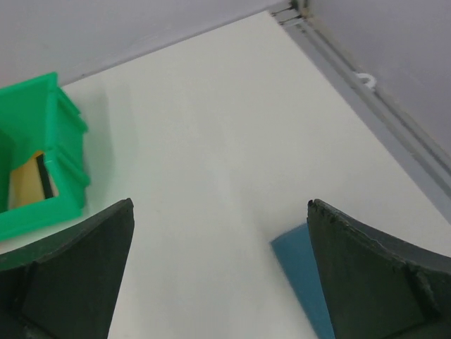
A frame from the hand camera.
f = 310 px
Before grasping the green bin located at (19, 120), should you move the gripper right? Answer yes or no. -> No
How far forward along the gripper's axis does the green bin located at (19, 120) sit relative to the gripper's fingertips, in m? Answer in a sentence. -> Along the gripper's pointing direction, the green bin located at (19, 120) lies ahead of the fingertips by 0.228 m.
